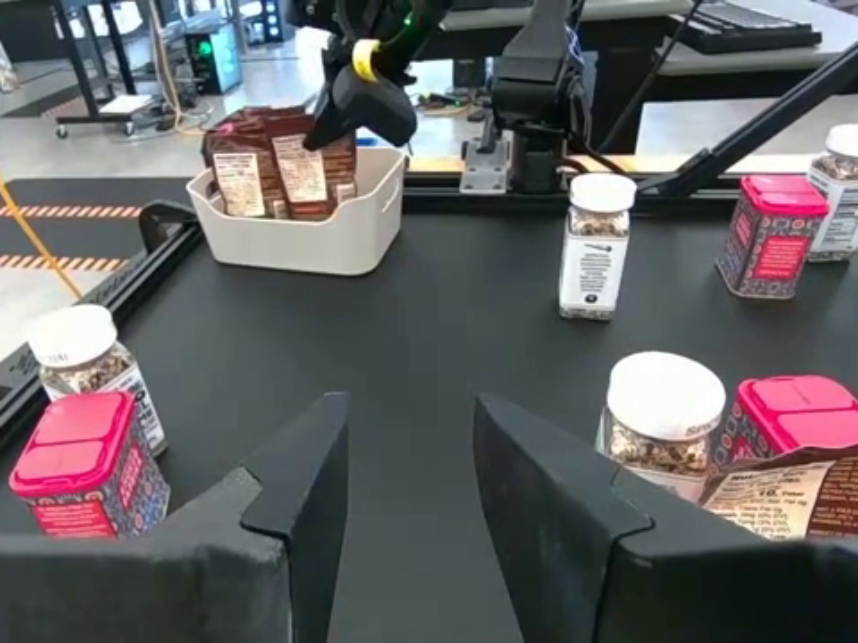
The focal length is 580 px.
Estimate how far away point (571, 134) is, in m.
0.594
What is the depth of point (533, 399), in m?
0.397
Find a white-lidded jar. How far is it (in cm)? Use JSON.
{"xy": [664, 409], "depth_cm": 23.8}
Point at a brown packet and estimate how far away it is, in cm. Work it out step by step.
Pixel: (319, 172)
Edge pixels: (280, 173), (354, 151)
Size in the image = √((354 − 280)² + (173 − 151)²) = 77 px
Real size ≈ 7.0 cm
Distance = focal length × real size / size in the image = 580 × 7.0 / 77 = 52.7 cm
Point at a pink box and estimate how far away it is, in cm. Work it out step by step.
Pixel: (88, 481)
Edge pixels: (20, 497), (147, 447)
Size in the image = √((147 − 20)² + (497 − 447)²) = 136 px
Real size ≈ 6.8 cm
Distance = focal length × real size / size in the image = 580 × 6.8 / 136 = 29.0 cm
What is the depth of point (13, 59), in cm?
554.9
